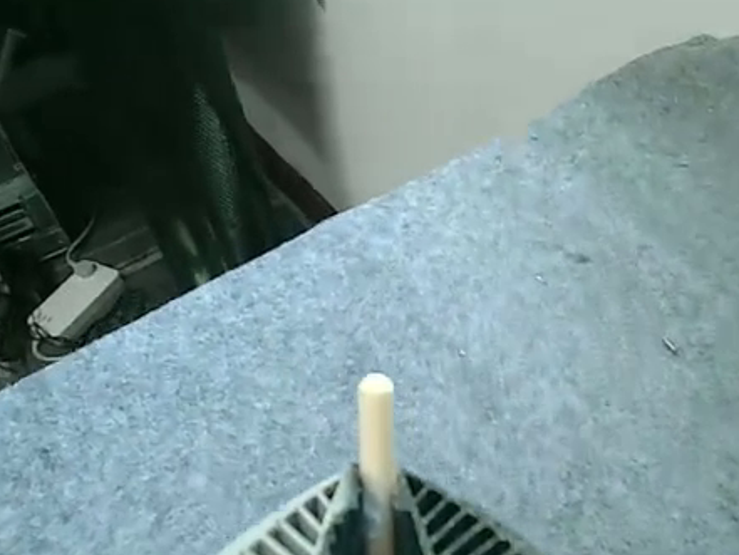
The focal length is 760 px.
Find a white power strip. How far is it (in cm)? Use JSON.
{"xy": [84, 299], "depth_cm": 133.2}
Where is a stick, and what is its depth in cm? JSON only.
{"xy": [377, 472], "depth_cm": 12.8}
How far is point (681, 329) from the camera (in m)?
0.40
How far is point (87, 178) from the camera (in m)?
1.45
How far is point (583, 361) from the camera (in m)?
0.39
